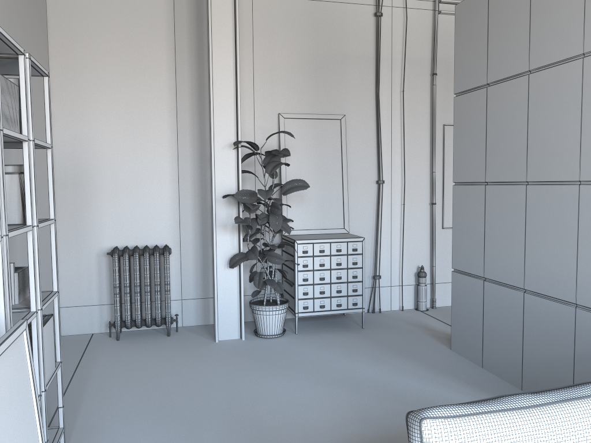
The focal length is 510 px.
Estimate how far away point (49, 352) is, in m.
2.765
